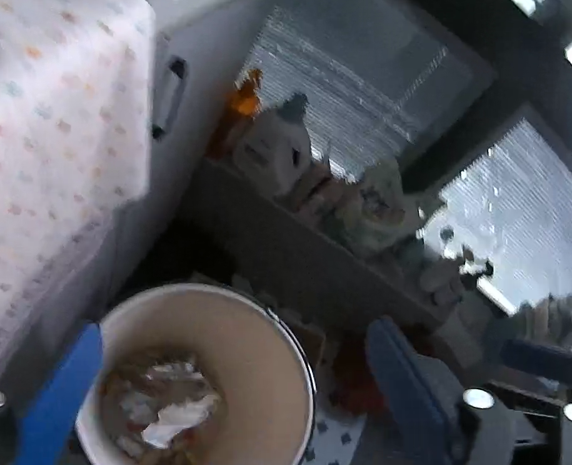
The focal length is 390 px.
> Checking: how far is the spot at pixel [14, 302] from my camera right now?
1. 114mm 2. 1116mm 3. 244mm 4. 522mm
3.
> camera to the spot at pixel [130, 404] distance pls
1. 471mm 2. 322mm
1.
> I'd like the distance from the camera to the spot at pixel [297, 450].
1. 348mm 2. 212mm
1.
> Camera distance of the spot at pixel [259, 47]?
1. 471mm 2. 761mm
2.
